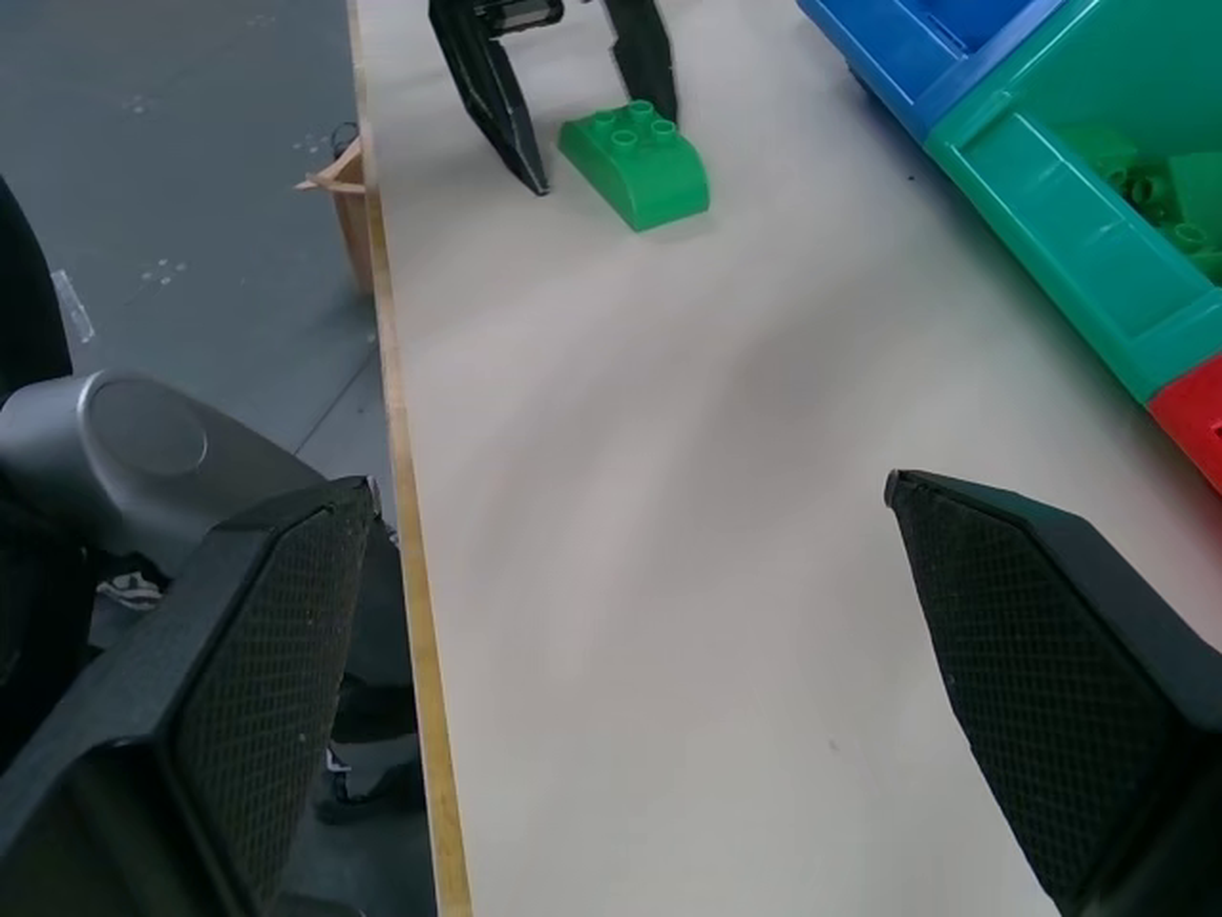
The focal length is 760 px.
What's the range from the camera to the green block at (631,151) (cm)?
25.9 centimeters.
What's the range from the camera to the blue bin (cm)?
25.5 centimeters.
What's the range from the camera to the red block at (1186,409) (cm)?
17.9 centimeters.
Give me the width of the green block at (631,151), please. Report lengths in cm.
3.3 centimeters.
